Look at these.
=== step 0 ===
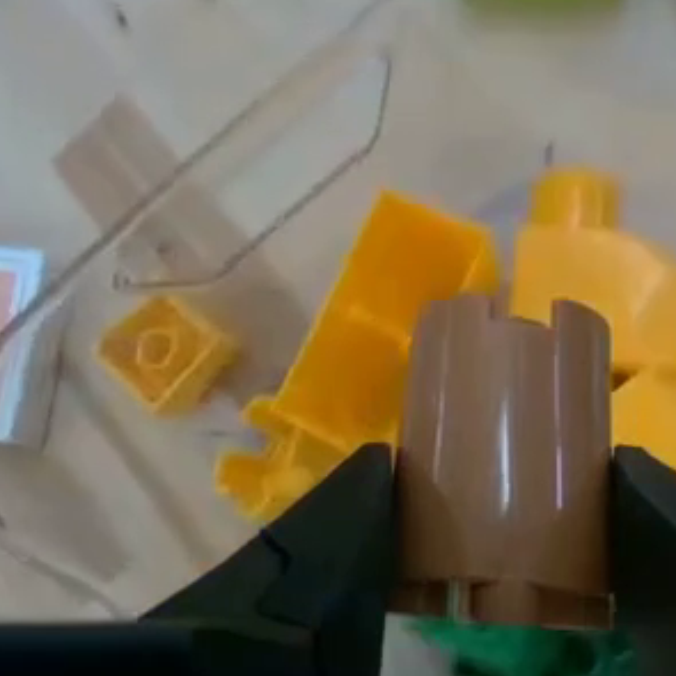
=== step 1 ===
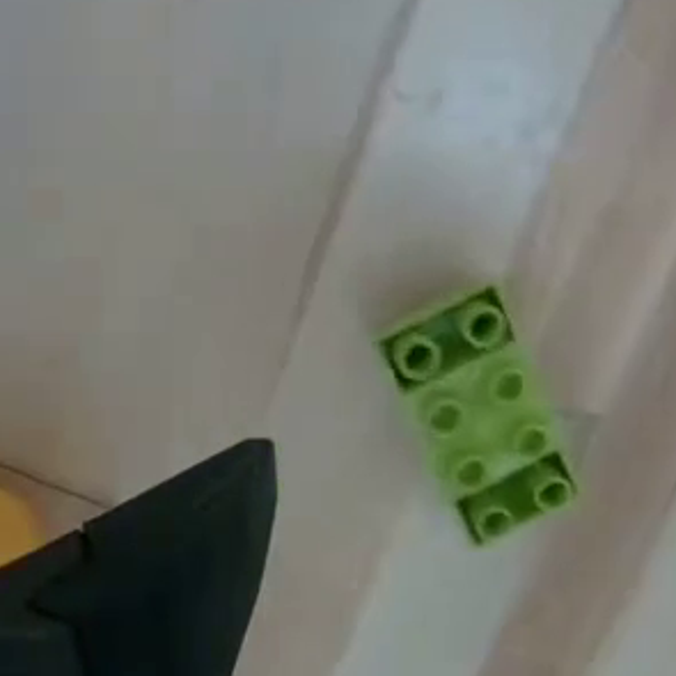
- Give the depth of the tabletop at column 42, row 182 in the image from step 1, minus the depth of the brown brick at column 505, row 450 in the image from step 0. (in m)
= 0.060
